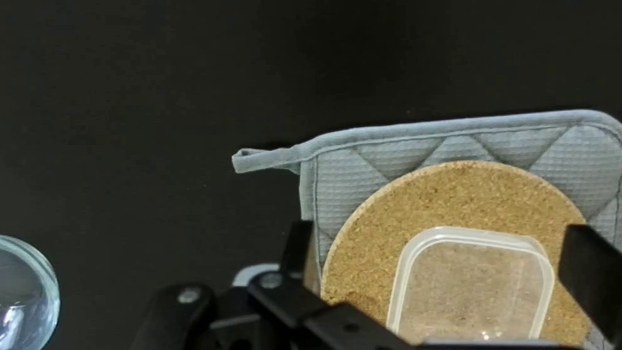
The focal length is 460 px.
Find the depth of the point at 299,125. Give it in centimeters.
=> The z-distance from the camera to the point at 299,125 is 28 centimeters.
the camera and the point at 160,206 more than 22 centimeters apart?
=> Yes
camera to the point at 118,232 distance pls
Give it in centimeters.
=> In this image, the depth of the point at 118,232 is roughly 30 centimeters.
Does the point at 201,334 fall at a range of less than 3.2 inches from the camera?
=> No
